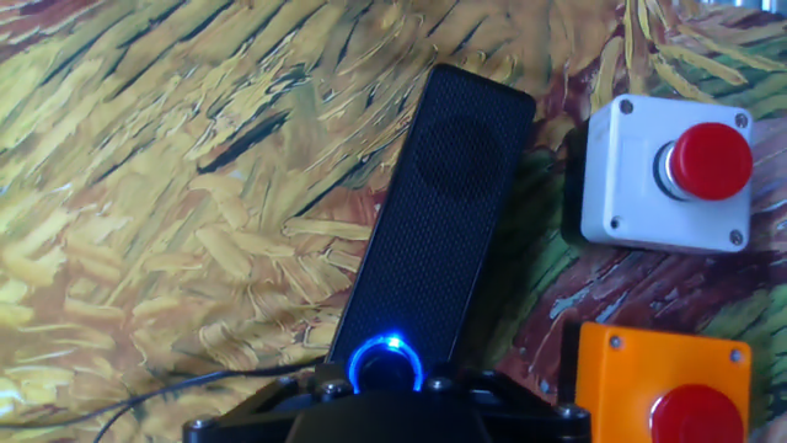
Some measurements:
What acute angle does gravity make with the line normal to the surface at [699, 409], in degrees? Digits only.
11
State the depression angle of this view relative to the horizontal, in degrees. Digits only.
84
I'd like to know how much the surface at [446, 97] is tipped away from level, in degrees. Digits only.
1
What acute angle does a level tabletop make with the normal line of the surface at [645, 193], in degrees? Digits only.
85
